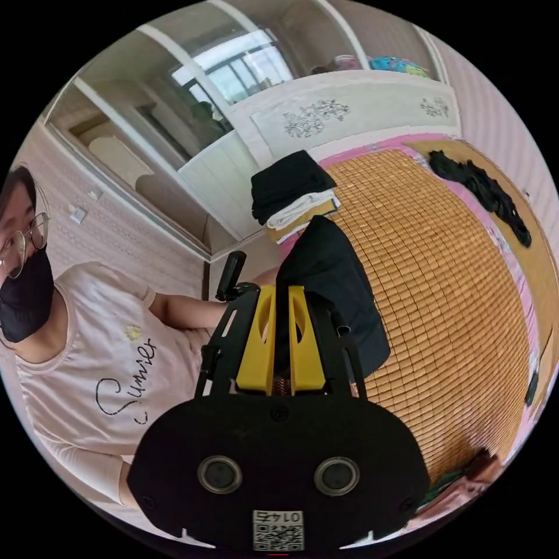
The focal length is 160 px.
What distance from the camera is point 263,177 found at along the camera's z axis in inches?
21.75
